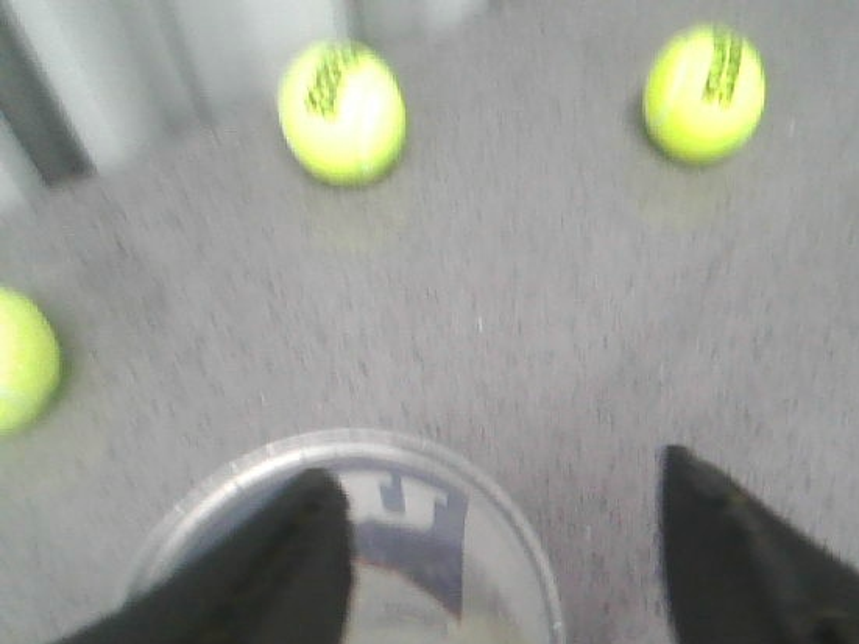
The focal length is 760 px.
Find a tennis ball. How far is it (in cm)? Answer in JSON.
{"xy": [705, 89], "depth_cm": 41.9}
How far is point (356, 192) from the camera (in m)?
0.45
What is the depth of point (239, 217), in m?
0.43
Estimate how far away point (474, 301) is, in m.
0.41
